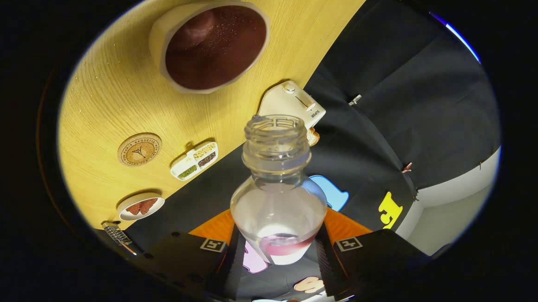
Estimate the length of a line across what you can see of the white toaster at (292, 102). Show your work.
Real size ~ 17.9 cm
Endpoints: (264, 94), (325, 112)
Size in the image = sqrt((325 - 264)**2 + (112 - 94)**2) = 64 px
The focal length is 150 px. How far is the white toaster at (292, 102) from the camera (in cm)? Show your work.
Distance from the camera = focal length * real size / size in the image = 150 * 17.9 / 64 = 42.0 cm
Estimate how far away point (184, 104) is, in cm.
20.9
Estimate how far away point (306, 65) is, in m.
0.467
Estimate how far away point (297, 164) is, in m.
0.077
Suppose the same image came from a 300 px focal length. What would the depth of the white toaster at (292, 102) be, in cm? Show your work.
Distance from the camera = focal length * real size / size in the image = 300 * 17.9 / 64 = 83.9 cm
